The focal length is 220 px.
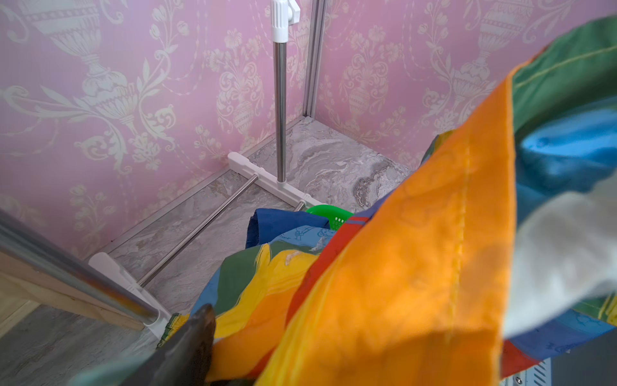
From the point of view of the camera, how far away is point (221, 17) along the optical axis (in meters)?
0.473

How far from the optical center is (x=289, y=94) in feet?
2.612

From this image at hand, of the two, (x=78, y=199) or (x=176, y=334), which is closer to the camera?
(x=176, y=334)

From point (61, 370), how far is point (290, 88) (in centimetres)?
82.9

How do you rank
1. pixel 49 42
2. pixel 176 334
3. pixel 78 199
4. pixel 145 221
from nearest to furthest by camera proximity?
pixel 176 334 < pixel 49 42 < pixel 78 199 < pixel 145 221

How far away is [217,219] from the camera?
559mm

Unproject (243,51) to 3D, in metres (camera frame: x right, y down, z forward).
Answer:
(-0.162, -0.331, 0.555)

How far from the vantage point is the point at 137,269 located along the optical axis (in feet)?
1.526

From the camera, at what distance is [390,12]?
0.589 meters

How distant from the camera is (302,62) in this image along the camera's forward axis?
2.525ft

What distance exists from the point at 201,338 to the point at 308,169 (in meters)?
0.629

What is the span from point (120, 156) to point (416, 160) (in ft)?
2.755

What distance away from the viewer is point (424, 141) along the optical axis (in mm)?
718

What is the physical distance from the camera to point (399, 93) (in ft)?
2.249

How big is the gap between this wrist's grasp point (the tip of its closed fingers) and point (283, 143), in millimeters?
425

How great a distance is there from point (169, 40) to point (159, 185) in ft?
1.017

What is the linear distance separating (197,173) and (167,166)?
9.0 centimetres

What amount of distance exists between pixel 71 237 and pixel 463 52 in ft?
3.195

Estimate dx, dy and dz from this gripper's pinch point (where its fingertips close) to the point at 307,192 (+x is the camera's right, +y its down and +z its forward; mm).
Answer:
(4, -43, 542)

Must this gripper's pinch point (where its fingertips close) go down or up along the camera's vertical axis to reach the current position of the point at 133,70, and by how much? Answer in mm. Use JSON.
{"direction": "up", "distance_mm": 253}

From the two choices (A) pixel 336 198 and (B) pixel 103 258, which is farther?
(A) pixel 336 198

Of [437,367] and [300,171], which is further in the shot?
[300,171]

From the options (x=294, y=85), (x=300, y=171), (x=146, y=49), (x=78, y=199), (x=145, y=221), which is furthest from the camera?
(x=294, y=85)

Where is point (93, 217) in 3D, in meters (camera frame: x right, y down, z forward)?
(-0.452, 0.055, 0.459)

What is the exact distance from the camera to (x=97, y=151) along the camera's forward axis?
1.340ft

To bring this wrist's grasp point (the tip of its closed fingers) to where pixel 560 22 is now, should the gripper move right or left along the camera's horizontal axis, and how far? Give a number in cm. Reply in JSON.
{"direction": "right", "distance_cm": 50.8}

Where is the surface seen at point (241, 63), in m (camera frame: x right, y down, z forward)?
(-0.169, -0.311, 0.570)
